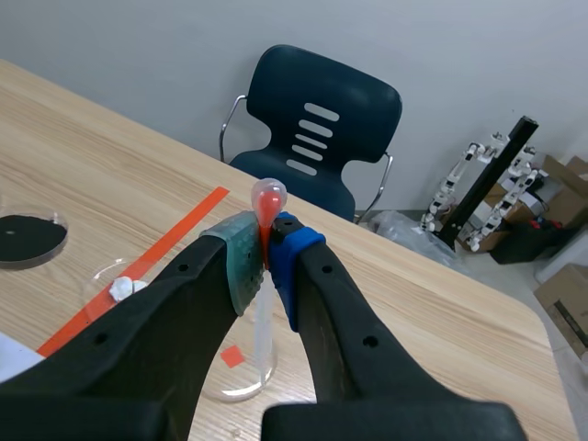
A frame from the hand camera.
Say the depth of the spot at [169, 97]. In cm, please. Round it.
Looks like 111 centimeters.

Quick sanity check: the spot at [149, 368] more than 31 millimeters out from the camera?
Yep.

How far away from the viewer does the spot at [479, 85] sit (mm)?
1336 millimeters.

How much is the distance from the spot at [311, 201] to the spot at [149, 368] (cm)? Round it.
Somewhere around 106 centimeters.

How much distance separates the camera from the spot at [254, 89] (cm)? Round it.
I'd estimate 104 centimeters.

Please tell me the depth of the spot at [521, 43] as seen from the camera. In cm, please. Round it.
Roughly 124 centimeters.

